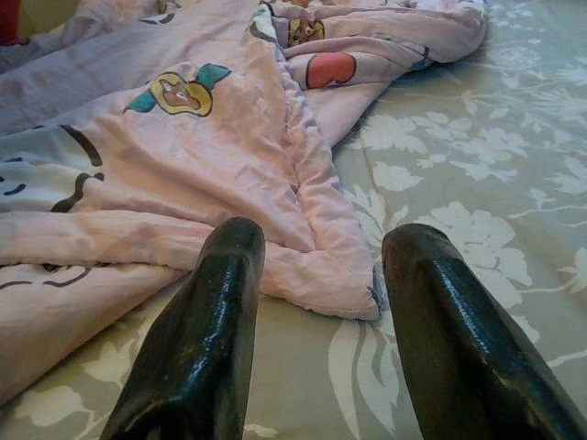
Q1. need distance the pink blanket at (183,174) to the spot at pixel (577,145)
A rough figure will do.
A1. 45 centimetres.

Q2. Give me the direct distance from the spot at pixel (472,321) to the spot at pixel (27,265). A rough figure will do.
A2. 30 centimetres.

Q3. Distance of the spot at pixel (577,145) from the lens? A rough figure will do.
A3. 43 centimetres.

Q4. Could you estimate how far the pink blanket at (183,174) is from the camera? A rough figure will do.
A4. 32 centimetres.

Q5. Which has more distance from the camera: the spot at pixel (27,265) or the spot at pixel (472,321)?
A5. The spot at pixel (27,265).

